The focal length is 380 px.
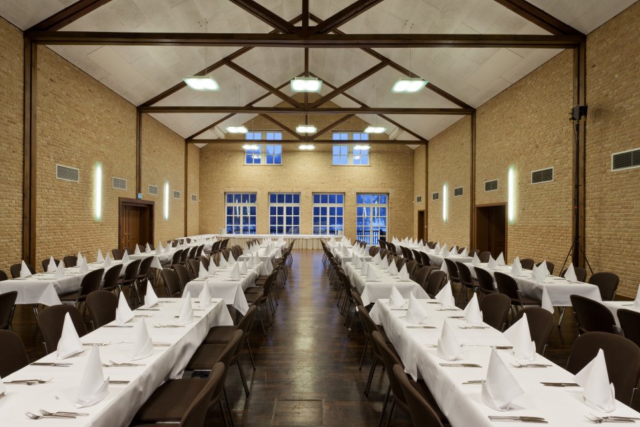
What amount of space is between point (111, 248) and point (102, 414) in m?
9.70

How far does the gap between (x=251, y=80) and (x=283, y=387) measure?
11.8 metres

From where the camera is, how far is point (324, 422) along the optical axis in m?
2.94

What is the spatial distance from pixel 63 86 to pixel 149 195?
4913 mm

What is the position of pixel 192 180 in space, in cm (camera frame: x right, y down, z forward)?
(-583, -152, 1729)

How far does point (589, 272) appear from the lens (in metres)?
7.27

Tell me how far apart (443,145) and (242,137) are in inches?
368

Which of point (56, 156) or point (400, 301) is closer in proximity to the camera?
point (400, 301)

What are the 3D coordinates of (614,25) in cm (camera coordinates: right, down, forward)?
(503, -321, 678)

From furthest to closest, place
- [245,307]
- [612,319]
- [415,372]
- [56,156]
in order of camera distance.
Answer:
[56,156]
[245,307]
[612,319]
[415,372]

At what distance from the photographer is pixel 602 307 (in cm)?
338

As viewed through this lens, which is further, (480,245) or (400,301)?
(480,245)

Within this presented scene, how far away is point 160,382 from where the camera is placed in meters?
2.42

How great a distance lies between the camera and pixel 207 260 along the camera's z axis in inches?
287

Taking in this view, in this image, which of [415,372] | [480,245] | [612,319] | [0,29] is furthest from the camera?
[480,245]

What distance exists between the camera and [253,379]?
3.69m

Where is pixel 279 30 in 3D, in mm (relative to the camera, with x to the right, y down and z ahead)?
(-780, -3449, 7272)

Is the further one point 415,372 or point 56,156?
point 56,156

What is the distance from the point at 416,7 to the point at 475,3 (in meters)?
1.32

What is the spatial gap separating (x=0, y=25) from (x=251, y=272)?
610cm

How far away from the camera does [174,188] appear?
1513 centimetres

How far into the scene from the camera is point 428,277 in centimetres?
582

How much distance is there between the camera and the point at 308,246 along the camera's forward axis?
1763 centimetres
